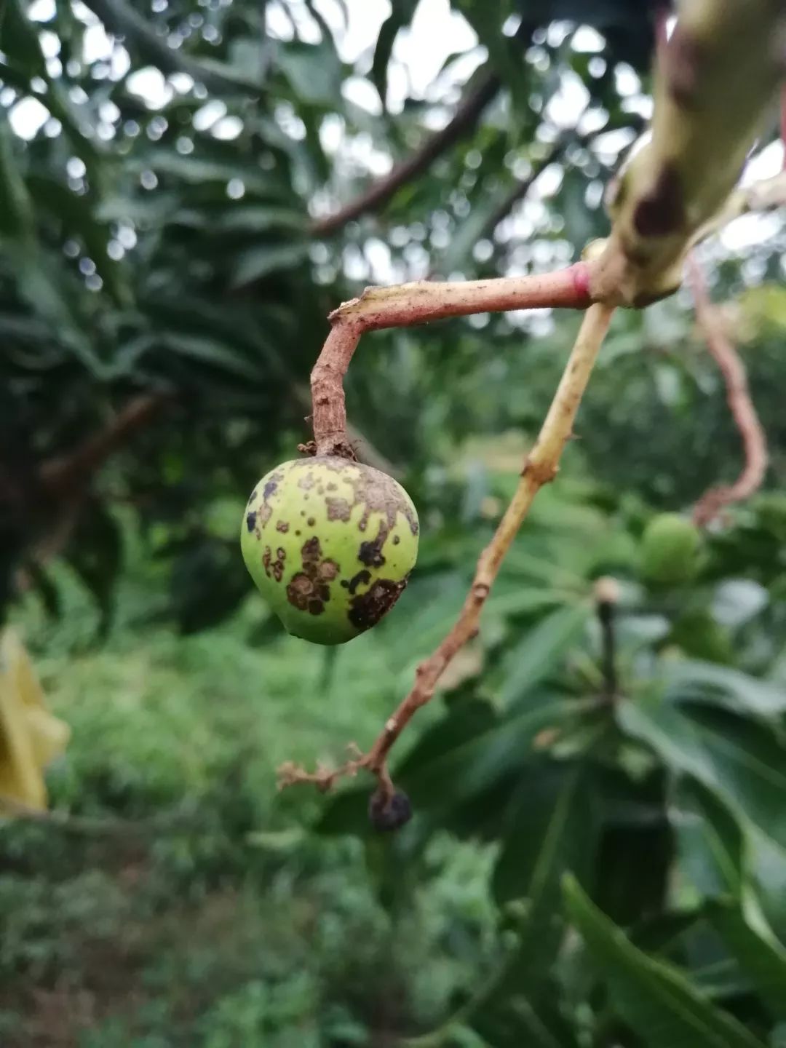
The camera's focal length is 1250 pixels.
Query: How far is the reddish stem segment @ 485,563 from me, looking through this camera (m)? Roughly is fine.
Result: around 0.23 m
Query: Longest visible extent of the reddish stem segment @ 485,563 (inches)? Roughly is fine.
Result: around 4 in
